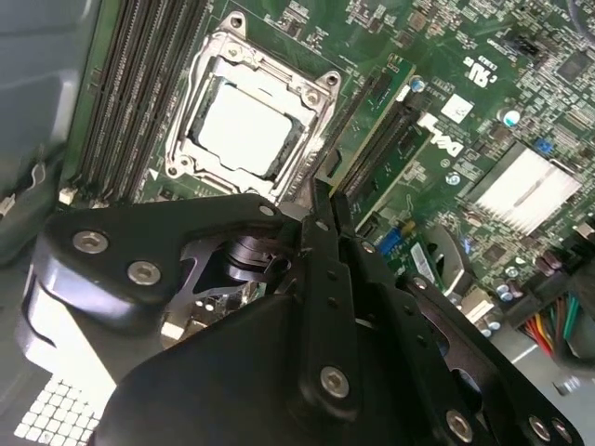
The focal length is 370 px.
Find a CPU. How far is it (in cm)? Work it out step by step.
Pixel: (240, 125)
Opposite edges: (207, 113), (277, 153)
Span in pixels = sqrt((277 - 207)**2 + (153 - 113)**2) = 81 px
True span ~ 4.4 cm
Distance = focal length * true span / span in pixels = 370 * 4.4 / 81 = 20.1 cm
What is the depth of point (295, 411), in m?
0.062
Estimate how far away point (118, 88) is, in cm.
20.0
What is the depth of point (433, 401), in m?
0.068
